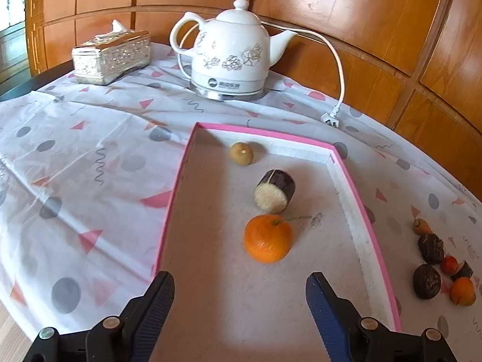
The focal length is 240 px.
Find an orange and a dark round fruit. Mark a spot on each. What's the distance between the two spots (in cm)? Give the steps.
Orange: pixel (268, 236), depth ≈ 17.0 cm
Dark round fruit: pixel (426, 280), depth ≈ 18.7 cm
Difference across the image ≈ 18.8 cm
Depth difference = 18.7 - 17.0 = 1.7 cm
Distance = √(difference across the image² + depth difference²) = √(18.8² + 1.7²) = 18.9 cm
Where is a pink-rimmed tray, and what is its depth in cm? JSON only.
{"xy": [240, 358], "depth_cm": 13.7}
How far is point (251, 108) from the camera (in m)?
0.352
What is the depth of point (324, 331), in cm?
7.9
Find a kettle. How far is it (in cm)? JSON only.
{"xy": [233, 52], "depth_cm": 31.4}
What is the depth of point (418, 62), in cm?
29.0
